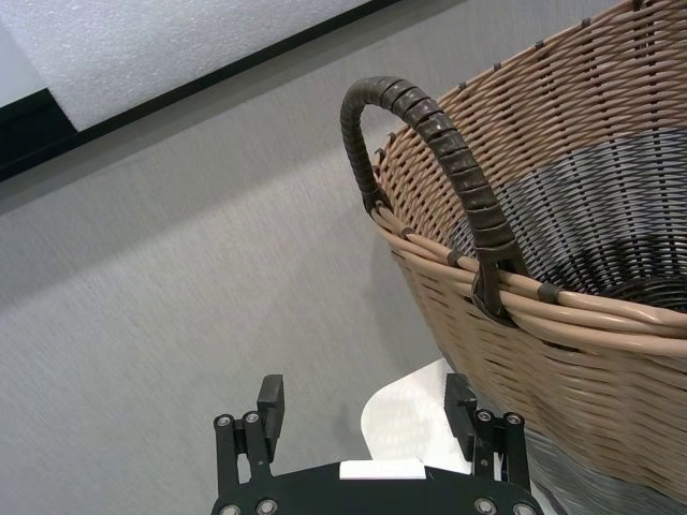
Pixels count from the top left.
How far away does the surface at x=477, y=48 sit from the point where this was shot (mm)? 505 mm
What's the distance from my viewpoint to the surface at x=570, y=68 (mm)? 405 mm
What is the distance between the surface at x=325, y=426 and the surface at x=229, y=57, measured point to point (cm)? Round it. 54 cm
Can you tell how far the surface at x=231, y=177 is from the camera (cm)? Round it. 48 cm
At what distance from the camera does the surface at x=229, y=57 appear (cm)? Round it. 42 cm
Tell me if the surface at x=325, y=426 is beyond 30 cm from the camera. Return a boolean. true
